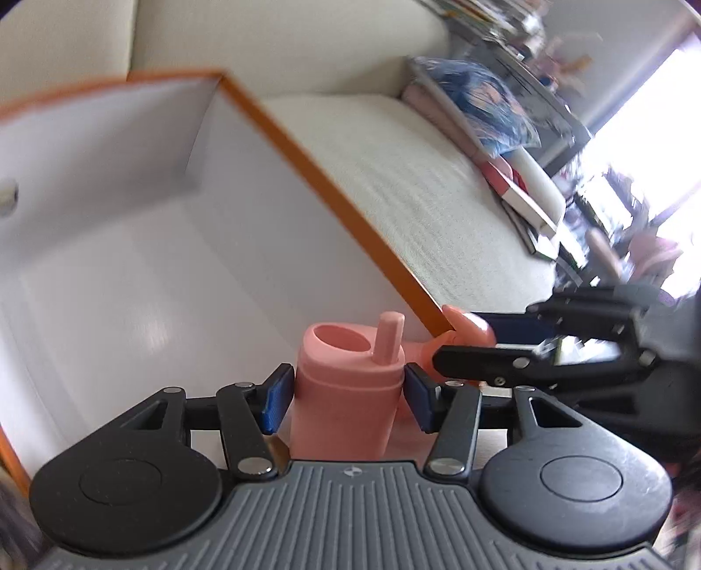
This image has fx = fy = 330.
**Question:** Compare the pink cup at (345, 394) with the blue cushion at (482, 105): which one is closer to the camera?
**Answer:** pink cup

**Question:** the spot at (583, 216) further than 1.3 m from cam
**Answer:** Yes

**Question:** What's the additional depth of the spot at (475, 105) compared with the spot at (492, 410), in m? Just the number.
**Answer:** 0.539

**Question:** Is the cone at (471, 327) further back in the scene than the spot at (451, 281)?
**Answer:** No

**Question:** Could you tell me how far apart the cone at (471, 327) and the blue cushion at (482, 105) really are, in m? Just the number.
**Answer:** 0.686

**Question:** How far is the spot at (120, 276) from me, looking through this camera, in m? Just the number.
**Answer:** 0.184

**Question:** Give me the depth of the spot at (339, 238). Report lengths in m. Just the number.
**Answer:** 0.204

